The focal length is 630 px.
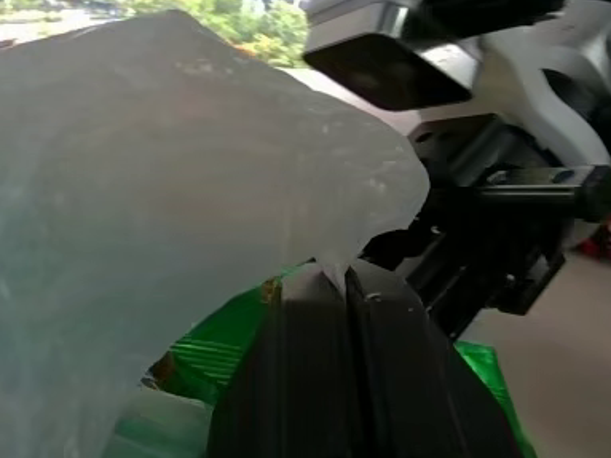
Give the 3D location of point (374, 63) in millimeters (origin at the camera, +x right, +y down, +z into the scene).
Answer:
(18, -46, 176)

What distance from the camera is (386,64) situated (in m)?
0.175

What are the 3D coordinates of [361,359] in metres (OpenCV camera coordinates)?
(0.006, 0.014, 0.068)

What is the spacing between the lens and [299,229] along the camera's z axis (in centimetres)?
9.3

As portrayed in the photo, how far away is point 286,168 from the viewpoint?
9.9 centimetres

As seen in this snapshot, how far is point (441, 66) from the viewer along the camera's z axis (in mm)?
172

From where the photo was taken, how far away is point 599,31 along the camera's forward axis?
21.7 cm

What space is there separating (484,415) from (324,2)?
143 mm

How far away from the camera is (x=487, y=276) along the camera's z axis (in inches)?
7.63

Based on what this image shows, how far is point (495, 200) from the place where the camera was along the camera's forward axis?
0.611 feet

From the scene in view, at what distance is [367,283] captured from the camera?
0.275 feet

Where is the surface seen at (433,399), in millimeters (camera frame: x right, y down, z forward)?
(13, 17, 65)

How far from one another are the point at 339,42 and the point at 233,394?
12.5 cm

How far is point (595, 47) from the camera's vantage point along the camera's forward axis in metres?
0.217
